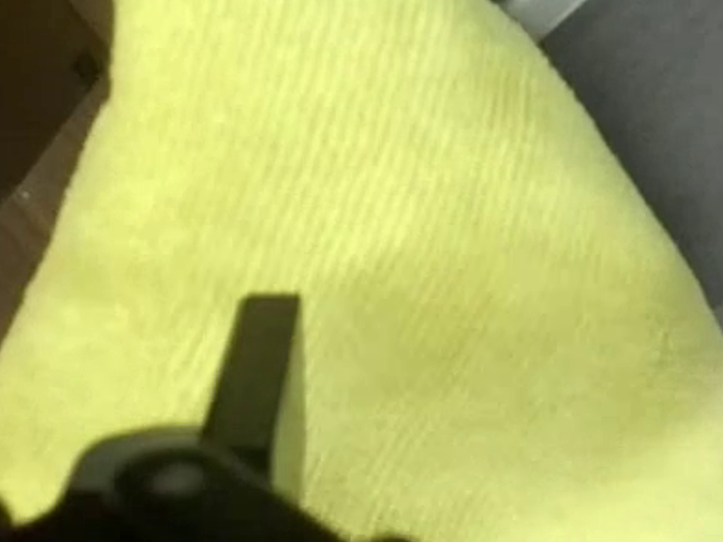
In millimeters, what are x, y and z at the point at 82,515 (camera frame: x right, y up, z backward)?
(-24, -21, -119)

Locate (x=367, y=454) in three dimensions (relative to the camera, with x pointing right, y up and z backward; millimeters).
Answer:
(1, -24, -183)

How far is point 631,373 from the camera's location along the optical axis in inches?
7.40

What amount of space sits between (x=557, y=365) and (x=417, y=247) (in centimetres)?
2.8

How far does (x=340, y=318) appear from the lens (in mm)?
172

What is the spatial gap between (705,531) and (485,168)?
0.081 m

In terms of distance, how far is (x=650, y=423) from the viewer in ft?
0.638

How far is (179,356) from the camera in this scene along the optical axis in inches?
6.81

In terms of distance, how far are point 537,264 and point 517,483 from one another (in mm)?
35

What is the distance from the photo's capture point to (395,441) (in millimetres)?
183

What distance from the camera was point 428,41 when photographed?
0.165m

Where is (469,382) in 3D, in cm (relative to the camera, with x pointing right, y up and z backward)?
(1.4, -1.5, -18.1)

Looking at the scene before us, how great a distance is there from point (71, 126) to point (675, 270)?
425mm

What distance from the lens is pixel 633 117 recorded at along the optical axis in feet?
0.648

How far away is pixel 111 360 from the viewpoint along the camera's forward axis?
176 millimetres

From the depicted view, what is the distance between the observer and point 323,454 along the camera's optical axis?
0.593 feet
